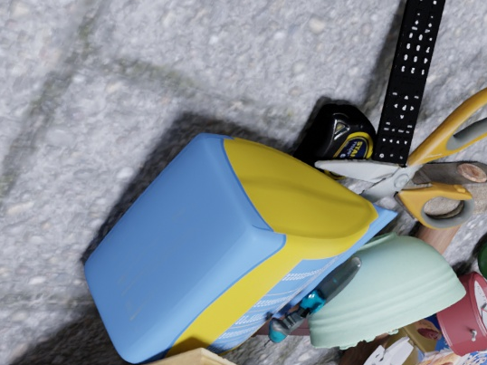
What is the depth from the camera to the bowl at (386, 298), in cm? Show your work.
Opposite edges: (310, 342), (458, 276)
Real size across the view ≈ 14.8 cm
Size in pixels = √((458 − 310)² + (342 − 276)²) = 162 px
Focal length ≈ 830 px
Distance from the camera = focal length × real size ÷ size in pixels = 830 × 14.8 ÷ 162 = 75.8 cm
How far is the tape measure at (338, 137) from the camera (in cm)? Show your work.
Opposite edges: (294, 148), (374, 148)
Real size across the view ≈ 6.3 cm
Size in pixels = 374 − 294 = 80 px
Distance from the camera = focal length × real size ÷ size in pixels = 830 × 6.3 ÷ 80 = 65.4 cm
